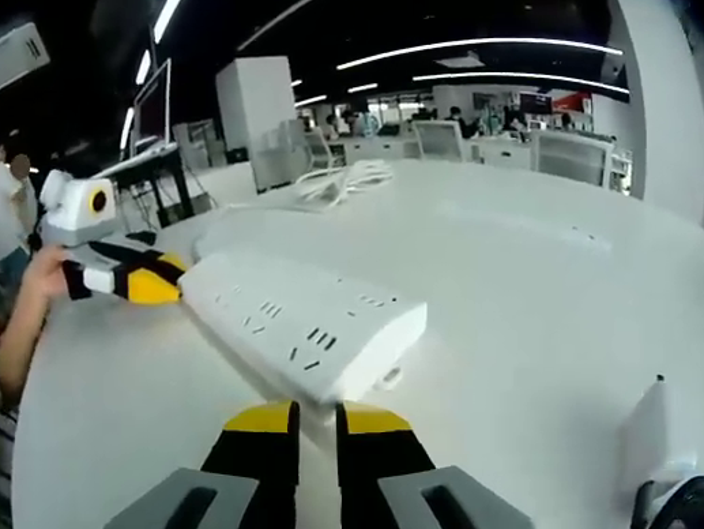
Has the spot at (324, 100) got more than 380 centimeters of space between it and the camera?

Yep.

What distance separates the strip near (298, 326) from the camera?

16.2 centimeters.

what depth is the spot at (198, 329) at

21.5 centimeters.

